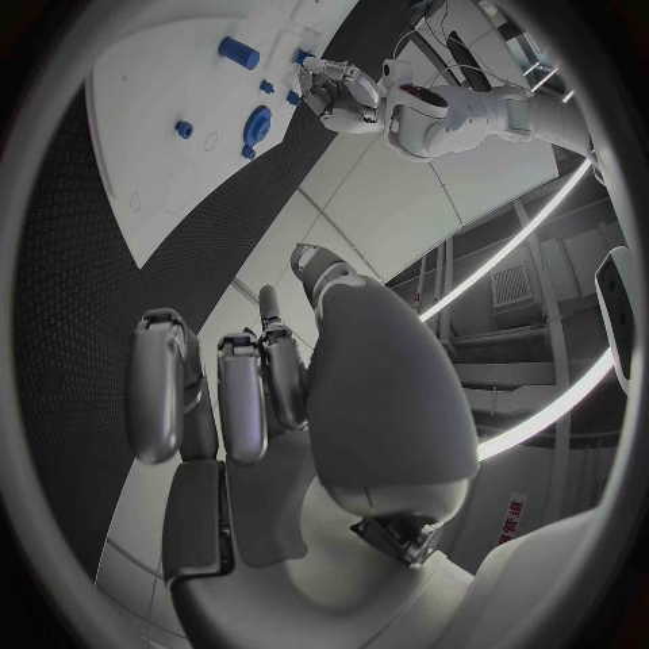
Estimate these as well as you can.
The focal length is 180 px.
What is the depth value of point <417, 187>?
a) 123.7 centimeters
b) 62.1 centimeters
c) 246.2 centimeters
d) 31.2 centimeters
a)
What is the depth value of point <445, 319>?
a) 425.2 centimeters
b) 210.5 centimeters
b)
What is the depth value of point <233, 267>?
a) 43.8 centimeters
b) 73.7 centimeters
b)
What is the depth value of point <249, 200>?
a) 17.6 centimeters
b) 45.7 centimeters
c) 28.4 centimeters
b)
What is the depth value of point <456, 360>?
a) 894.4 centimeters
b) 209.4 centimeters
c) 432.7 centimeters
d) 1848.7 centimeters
b)
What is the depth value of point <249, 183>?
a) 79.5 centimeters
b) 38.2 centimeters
b)
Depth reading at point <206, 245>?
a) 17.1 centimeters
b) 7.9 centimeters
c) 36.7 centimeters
c)
